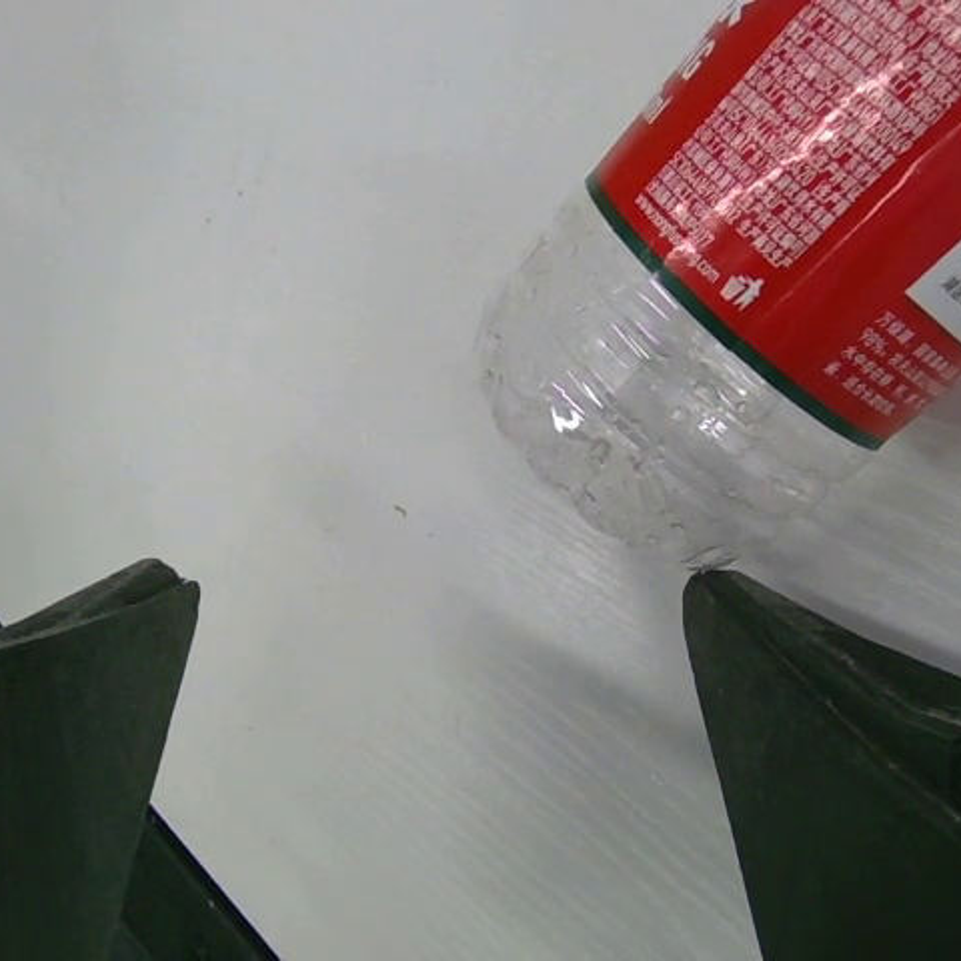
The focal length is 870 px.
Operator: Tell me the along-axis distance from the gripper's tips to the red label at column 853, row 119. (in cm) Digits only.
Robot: 1.6
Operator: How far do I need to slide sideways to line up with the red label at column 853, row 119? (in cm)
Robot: right by 5.0
